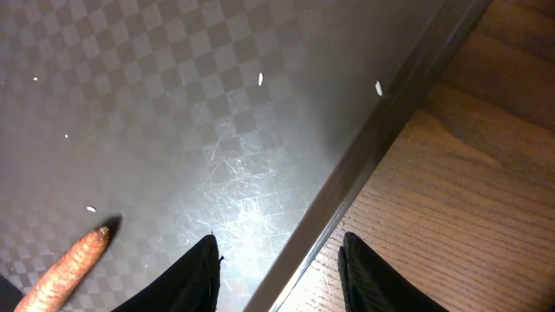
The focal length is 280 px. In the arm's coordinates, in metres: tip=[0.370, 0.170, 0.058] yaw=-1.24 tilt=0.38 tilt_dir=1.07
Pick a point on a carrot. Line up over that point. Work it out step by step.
Carrot: at (47, 297)
Spot straight below the gripper: (306, 199)
Offset right in the picture ~ -0.190 m
Offset up in the picture ~ -0.089 m
Picture right, in the arm's axes = (cos(yaw), sin(yaw)) = (cos(-1.24), sin(-1.24)) = (0.325, -0.946)
Picture up, in the arm's axes = (-sin(yaw), cos(yaw)) = (0.946, 0.325)
Move = offset right * picture right + offset up * picture up = -0.190 * (0.325, -0.946) + (-0.089) * (0.946, 0.325) = (-0.146, 0.151) m
Target = tip + move = (0.370, 0.170) + (-0.146, 0.151) = (0.224, 0.321) m
Distance to move = sqrt((-0.146)**2 + 0.151**2) = 0.210 m
Lined up to begin with (within 0.02 m)? 0.210 >= 0.02, so no
